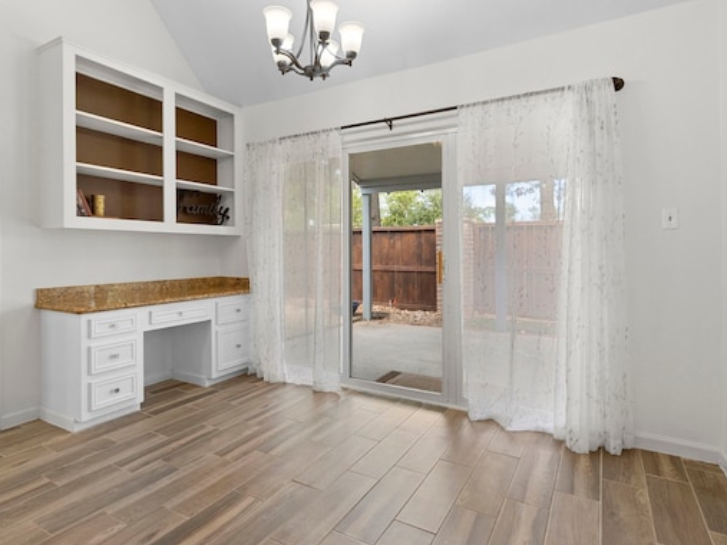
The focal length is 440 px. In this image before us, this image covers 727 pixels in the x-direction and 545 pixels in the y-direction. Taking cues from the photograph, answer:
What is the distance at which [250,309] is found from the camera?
13.9 ft

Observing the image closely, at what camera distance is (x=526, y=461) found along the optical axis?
2611mm

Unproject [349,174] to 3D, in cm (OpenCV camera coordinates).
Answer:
(-13, -86, 390)

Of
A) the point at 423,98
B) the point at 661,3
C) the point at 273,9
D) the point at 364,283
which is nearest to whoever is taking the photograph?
the point at 273,9

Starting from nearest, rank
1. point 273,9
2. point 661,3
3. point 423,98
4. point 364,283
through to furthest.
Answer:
point 273,9 → point 661,3 → point 423,98 → point 364,283

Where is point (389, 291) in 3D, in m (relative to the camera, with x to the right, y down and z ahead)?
(0.28, 0.22, 5.02)

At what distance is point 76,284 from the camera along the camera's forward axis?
3.31 meters

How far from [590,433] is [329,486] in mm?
1617

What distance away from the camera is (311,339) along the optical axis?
13.0 feet

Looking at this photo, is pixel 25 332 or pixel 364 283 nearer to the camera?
pixel 25 332

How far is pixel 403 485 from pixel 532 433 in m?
1.14

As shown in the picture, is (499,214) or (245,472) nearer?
(245,472)

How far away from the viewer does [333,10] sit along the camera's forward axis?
2183 millimetres

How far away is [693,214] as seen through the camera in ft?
8.75

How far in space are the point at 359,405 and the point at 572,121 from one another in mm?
2473

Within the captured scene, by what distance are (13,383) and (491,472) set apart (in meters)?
3.16

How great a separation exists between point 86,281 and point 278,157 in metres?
1.91

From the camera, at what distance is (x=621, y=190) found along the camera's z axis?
2755mm

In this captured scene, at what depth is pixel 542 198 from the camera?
295 cm

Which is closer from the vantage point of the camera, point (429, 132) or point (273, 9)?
point (273, 9)

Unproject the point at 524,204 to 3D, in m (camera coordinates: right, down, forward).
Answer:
(1.05, -0.45, 3.00)

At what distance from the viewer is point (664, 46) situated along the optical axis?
272 centimetres

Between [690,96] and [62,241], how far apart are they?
423cm
